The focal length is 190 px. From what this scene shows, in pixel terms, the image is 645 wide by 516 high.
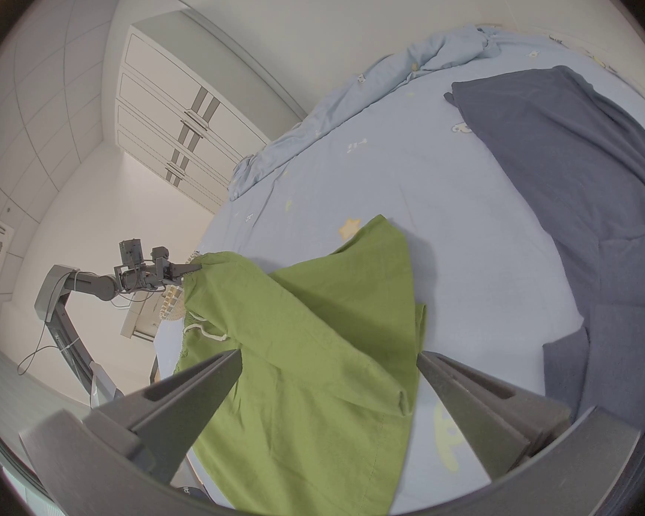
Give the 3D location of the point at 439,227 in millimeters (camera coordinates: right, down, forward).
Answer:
(113, -30, 167)

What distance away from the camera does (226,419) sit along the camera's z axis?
0.195m

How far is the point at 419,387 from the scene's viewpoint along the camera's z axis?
0.364ft

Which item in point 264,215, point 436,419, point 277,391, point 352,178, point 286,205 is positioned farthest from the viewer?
point 264,215

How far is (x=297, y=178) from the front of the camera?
1.594 ft

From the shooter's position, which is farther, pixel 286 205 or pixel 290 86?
pixel 290 86

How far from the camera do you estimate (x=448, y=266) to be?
5.68 inches

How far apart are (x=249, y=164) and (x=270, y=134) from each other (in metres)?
0.343

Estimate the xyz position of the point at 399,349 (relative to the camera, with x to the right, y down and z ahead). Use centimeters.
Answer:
(5.6, 6.6, 12.5)

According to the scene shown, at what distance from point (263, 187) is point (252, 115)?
2.901 ft

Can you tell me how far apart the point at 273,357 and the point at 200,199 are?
248.4 centimetres

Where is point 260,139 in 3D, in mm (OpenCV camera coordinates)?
(-452, -855, 1229)

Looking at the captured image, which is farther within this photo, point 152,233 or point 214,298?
point 152,233

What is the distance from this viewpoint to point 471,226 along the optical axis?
0.145m

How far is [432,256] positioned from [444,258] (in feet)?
0.035

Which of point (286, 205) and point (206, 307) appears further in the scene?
point (286, 205)

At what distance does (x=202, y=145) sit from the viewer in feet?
4.358

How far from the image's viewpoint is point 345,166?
1.159 ft

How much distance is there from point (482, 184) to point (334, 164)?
302 mm

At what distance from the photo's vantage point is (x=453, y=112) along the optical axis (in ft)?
0.759

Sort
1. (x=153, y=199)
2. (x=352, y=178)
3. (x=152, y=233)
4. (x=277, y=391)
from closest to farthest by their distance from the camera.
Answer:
(x=277, y=391)
(x=352, y=178)
(x=153, y=199)
(x=152, y=233)

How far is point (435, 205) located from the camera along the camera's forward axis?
182mm

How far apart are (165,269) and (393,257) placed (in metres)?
0.450
